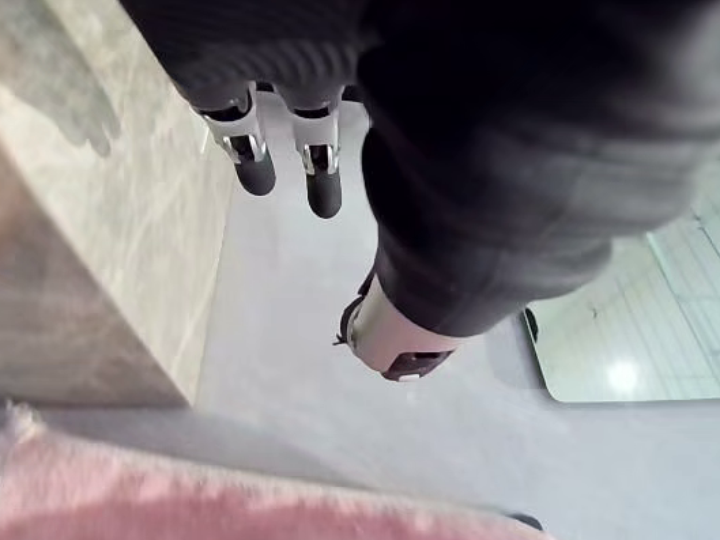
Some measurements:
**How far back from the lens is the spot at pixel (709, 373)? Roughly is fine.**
The camera is 39 cm from the spot at pixel (709, 373).

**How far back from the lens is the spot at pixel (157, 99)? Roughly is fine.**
The camera is 22 cm from the spot at pixel (157, 99).

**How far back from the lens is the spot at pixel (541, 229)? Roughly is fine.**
The camera is 7 cm from the spot at pixel (541, 229).

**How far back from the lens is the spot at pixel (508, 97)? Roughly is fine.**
The camera is 5 cm from the spot at pixel (508, 97).

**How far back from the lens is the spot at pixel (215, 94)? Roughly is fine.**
The camera is 11 cm from the spot at pixel (215, 94).

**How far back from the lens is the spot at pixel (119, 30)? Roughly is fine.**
The camera is 17 cm from the spot at pixel (119, 30).

